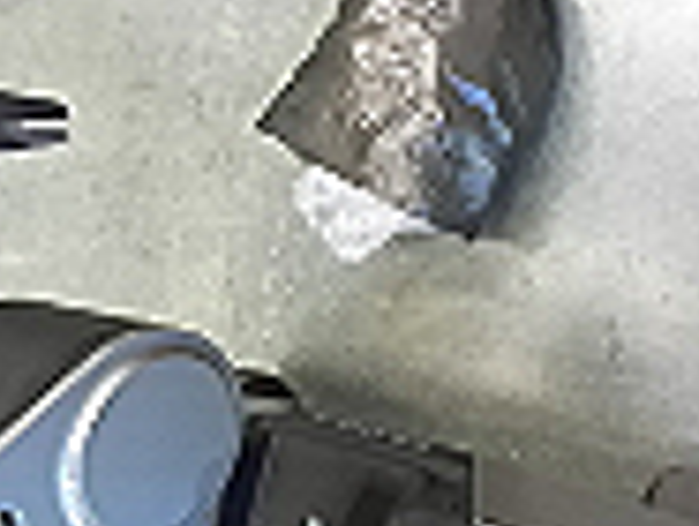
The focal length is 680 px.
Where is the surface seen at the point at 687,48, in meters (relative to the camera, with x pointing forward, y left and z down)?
(0.651, -0.346, -0.221)

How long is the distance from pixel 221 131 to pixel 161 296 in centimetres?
29.9

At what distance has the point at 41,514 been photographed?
1.195 feet

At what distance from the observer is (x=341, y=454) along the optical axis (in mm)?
647

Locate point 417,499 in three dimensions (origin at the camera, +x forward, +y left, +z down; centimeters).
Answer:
(54.3, -5.5, 18.8)

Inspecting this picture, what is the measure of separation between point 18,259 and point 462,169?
45.36 inches

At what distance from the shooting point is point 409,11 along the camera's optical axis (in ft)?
2.168

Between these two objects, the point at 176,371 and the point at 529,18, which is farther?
the point at 529,18

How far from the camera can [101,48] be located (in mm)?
1350

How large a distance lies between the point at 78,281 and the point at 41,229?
0.580 ft

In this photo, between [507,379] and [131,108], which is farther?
[131,108]

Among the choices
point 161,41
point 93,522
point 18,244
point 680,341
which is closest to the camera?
point 93,522

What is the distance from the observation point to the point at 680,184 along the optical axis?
0.652m

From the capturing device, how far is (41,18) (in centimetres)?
149.7

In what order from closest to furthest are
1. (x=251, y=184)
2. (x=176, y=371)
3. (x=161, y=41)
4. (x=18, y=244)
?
(x=176, y=371) → (x=251, y=184) → (x=161, y=41) → (x=18, y=244)

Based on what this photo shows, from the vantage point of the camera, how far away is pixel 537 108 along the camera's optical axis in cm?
70.2

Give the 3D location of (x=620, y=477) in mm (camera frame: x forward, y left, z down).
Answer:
(677, -279, 222)

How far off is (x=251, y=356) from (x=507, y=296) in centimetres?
43.5

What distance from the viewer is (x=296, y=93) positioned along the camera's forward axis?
0.782 metres

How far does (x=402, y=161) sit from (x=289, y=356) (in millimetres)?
421

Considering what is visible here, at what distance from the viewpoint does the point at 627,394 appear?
677 mm

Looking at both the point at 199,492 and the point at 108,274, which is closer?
the point at 199,492

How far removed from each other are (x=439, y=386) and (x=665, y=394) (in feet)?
0.878
